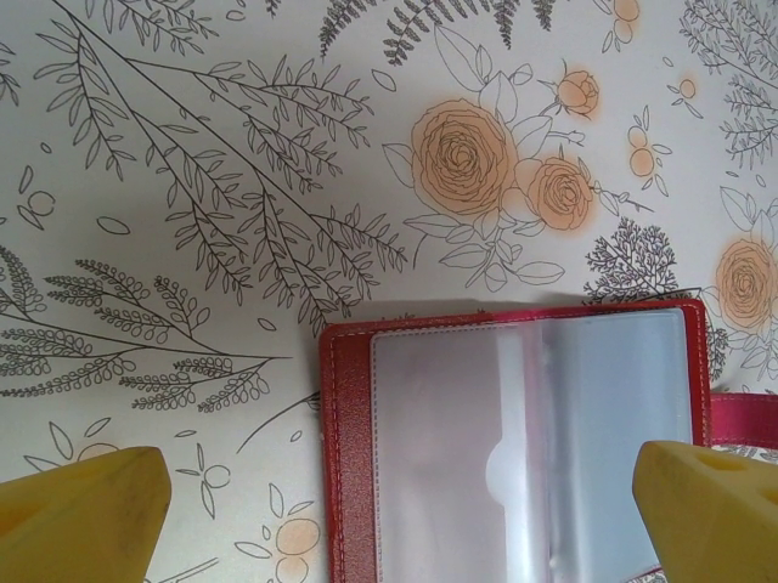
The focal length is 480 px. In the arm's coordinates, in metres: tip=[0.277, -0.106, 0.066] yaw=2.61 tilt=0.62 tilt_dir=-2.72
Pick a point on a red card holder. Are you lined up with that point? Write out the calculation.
Red card holder: at (736, 418)
Going straight down, the gripper lands at: (341, 418)
Error right in the image ≈ 0.166 m
Error up in the image ≈ -0.016 m
Image right, in the arm's axes = (cos(yaw), sin(yaw)) = (cos(2.61), sin(2.61)) = (-0.862, 0.507)
Image up, in the arm's axes = (-sin(yaw), cos(yaw)) = (-0.507, -0.862)
Move = error right * image right + error up * image up = 0.166 * (-0.862, 0.507) + (-0.016) * (-0.507, -0.862) = (-0.135, 0.098) m
Target = tip + move = (0.277, -0.106) + (-0.135, 0.098) = (0.142, -0.008) m
Length of the move = sqrt((-0.135)^2 + 0.098^2) = 0.167 m
Lined up (within 0.02 m)? 0.167 >= 0.02, so no
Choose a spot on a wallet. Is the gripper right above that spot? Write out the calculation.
Wallet: at (484, 434)
Going straight down, the gripper lands at: (341, 418)
Error right in the image ≈ 0.052 m
Error up in the image ≈ -0.011 m
Image right, in the arm's axes = (cos(yaw), sin(yaw)) = (cos(2.61), sin(2.61)) = (-0.862, 0.507)
Image up, in the arm's axes = (-sin(yaw), cos(yaw)) = (-0.507, -0.862)
Move = error right * image right + error up * image up = 0.052 * (-0.862, 0.507) + (-0.011) * (-0.507, -0.862) = (-0.039, 0.036) m
Target = tip + move = (0.277, -0.106) + (-0.039, 0.036) = (0.238, -0.070) m
Length of the move = sqrt((-0.039)^2 + 0.036^2) = 0.053 m
Lined up (within 0.02 m)? 0.053 >= 0.02, so no
